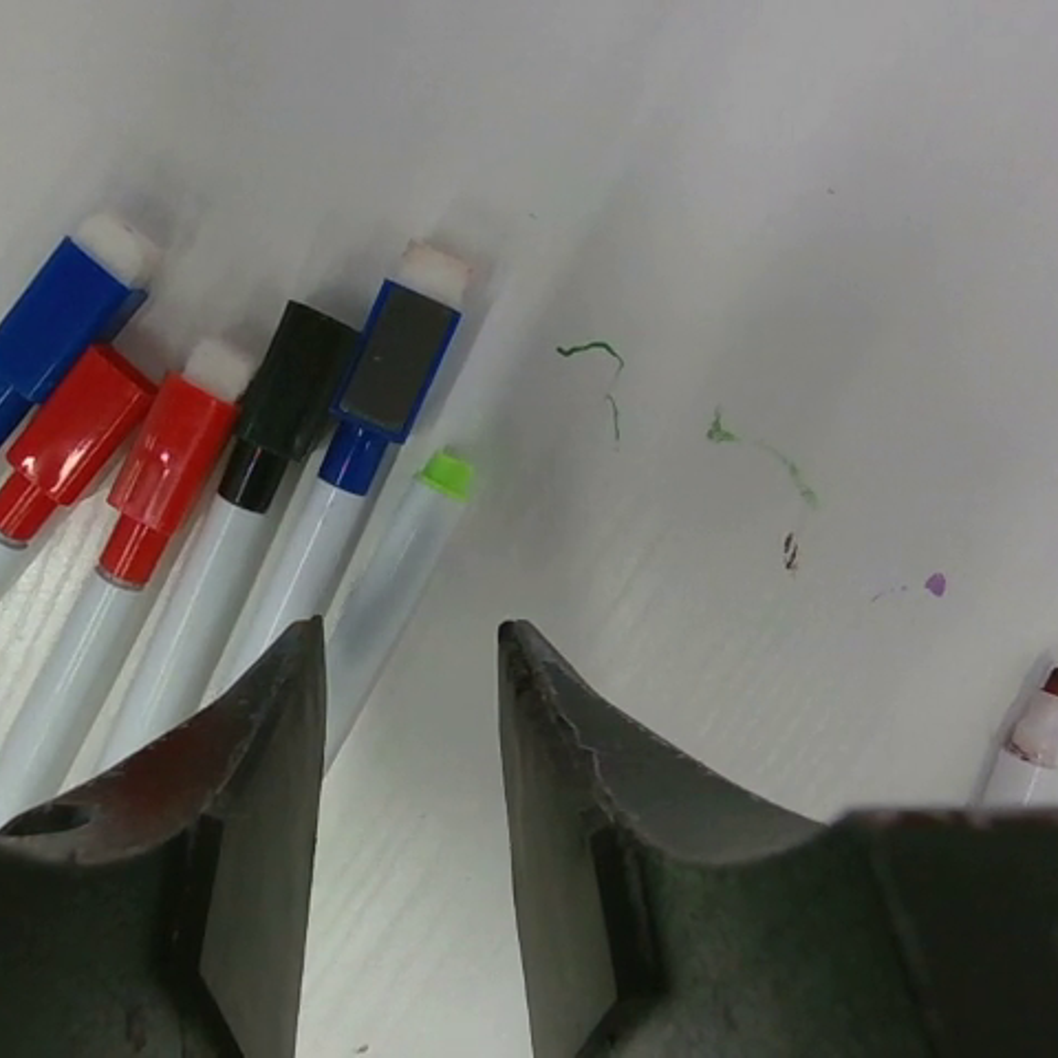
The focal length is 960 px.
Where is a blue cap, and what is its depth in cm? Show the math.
Position in the image: (78, 303)
Opposite edges: (0, 322), (67, 372)
Span in pixels = √((67 − 0)² + (372 − 322)²) = 84 px
True span ≈ 1.3 cm
Distance = focal length × true span / span in pixels = 960 × 1.3 / 84 = 14.9 cm
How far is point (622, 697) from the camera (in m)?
0.168
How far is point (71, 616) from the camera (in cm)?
16.2
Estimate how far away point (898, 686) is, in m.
0.167
